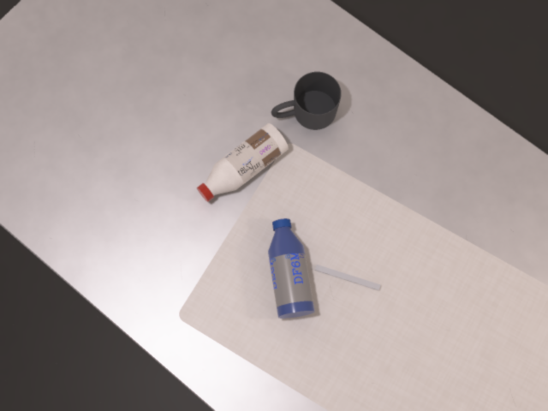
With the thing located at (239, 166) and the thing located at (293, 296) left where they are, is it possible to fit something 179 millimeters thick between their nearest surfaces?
Nope
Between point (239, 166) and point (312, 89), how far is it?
Around 205 millimeters
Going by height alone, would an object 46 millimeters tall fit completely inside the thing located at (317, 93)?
Yep
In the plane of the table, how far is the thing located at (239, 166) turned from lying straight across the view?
Around 40°
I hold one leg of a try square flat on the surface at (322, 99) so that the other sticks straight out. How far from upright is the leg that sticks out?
Around 0°
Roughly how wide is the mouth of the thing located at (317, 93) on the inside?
Around 76 millimeters
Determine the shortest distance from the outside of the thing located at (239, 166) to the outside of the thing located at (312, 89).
Around 16 millimeters
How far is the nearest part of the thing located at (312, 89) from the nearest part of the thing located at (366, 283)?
Around 236 millimeters
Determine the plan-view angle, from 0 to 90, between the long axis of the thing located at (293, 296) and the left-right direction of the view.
Around 81°
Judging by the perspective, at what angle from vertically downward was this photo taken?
Around 17°
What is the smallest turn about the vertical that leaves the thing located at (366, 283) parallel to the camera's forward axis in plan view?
Around 73°
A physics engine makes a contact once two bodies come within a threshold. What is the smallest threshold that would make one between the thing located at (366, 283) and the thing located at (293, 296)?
Around 19 millimeters
